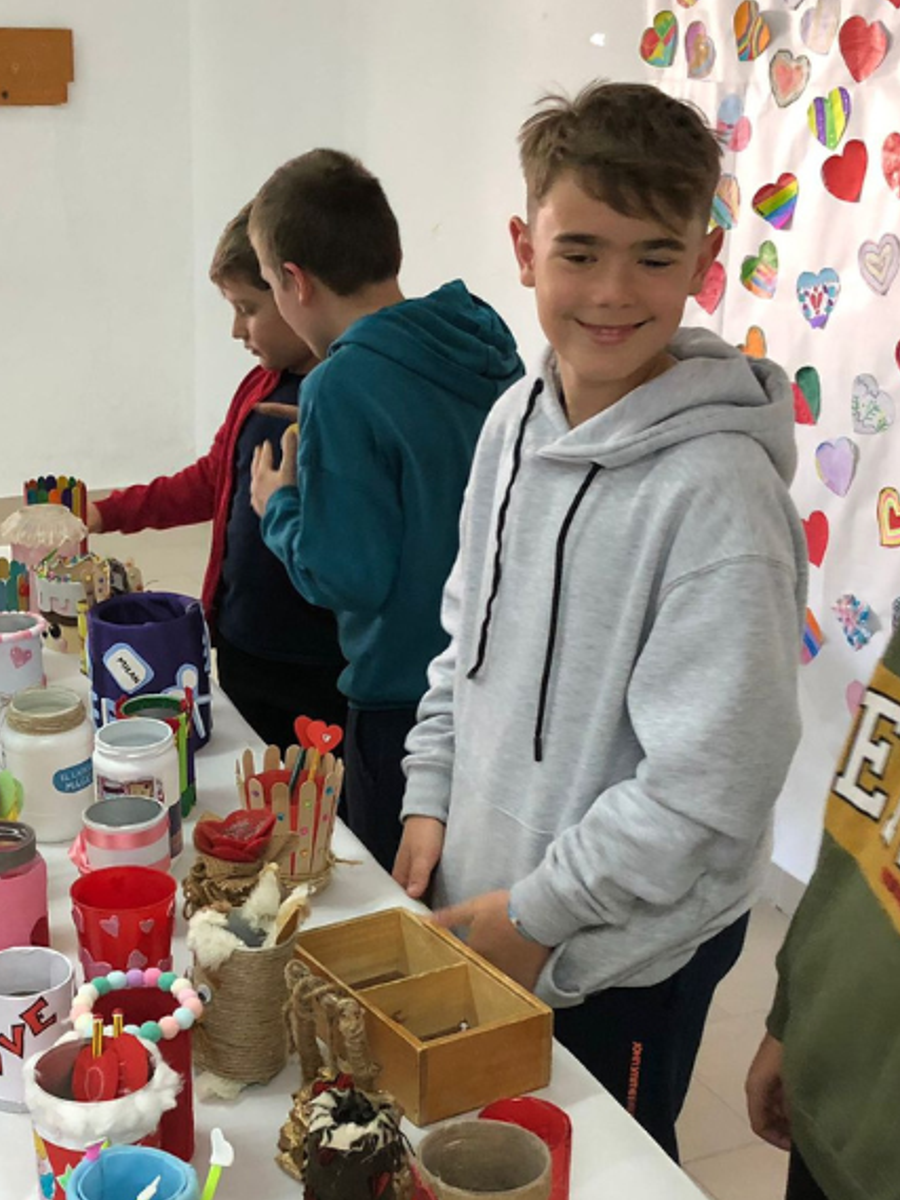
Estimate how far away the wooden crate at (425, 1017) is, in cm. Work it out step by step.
Opposite edges: (378, 910), (494, 1101)
Real size ≈ 17.2 cm
Size in the image = √((494 − 378)² + (1101 − 910)²) = 223 px
Focal length ≈ 1530 px
Distance = focal length × real size / size in the image = 1530 × 17.2 / 223 = 118.0 cm
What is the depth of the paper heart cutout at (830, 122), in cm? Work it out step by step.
Opposite edges: (841, 86), (824, 146)
Real size ≈ 11.0 cm
Size in the image = √((841 − 824)² + (146 − 86)²) = 62 px
Distance = focal length × real size / size in the image = 1530 × 11.0 / 62 = 271.5 cm
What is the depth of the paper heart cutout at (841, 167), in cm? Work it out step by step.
Opposite edges: (848, 141), (848, 202)
Real size ≈ 10.9 cm
Size in the image = 202 − 141 = 61 px
Distance = focal length × real size / size in the image = 1530 × 10.9 / 61 = 273.4 cm
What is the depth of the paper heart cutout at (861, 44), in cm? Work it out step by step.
Opposite edges: (858, 15), (858, 81)
Real size ≈ 11.3 cm
Size in the image = 81 − 15 = 66 px
Distance = focal length × real size / size in the image = 1530 × 11.3 / 66 = 262.0 cm
